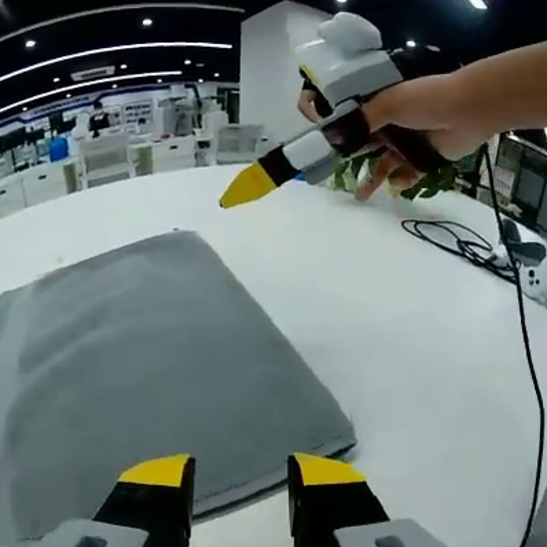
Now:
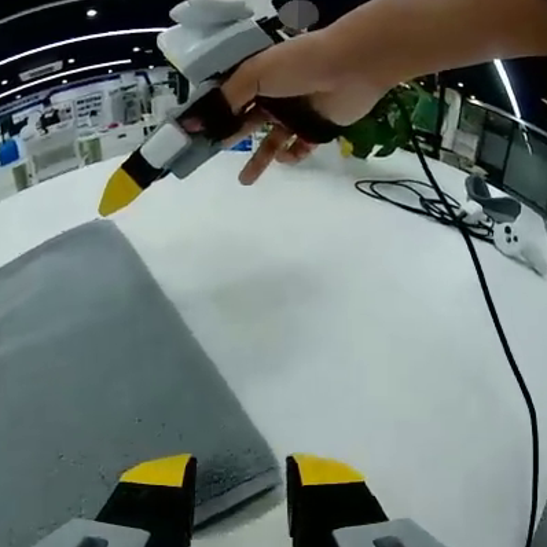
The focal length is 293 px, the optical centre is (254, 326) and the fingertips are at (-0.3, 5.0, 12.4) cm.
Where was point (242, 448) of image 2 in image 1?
[331, 425]
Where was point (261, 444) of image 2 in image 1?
[347, 426]
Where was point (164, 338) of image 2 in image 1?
[256, 340]
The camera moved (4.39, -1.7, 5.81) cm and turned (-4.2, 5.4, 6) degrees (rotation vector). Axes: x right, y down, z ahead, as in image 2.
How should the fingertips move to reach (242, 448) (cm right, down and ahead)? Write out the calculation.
Match in image 1: (331, 425)
Lens distortion: too large to triangulate
Depth ≈ 14.3 cm
Right of the camera ≈ -0.6 cm
Down from the camera ≈ 6.3 cm
From the fingertips = (right, down, depth) - fingertips = (-0.6, 6.3, 14.3) - (-0.3, 5.0, 12.4) = (-0.3, 1.3, 1.9) cm
Would the fingertips close on that exact spot? no
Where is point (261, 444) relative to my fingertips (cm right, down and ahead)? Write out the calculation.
Match in image 1: (347, 426)
Lens distortion: small
Without the rotation = (347, 426) rotated by (4.2, -5.4, -6) degrees = (324, 392)
Parallax in x = 324 - 261 = 63 px
Pixels from centre = 324 - 254 = 70 px
Depth = (focal length * move right - pixels from centre * move ahead) / parallax = (293 * 4.39 - 70 * 5.81) / 63 = (1286.27 - 406.7) / 63 = 879.57 / 63 = 14.0 cm
Right of the camera ≈ 0.3 cm
Down from the camera ≈ 6.0 cm
From the fingertips = (right, down, depth) - fingertips = (0.3, 6.0, 14.0) - (-0.3, 5.0, 12.4) = (0.6, 1.0, 1.6) cm
Would the fingertips close on that exact spot? no
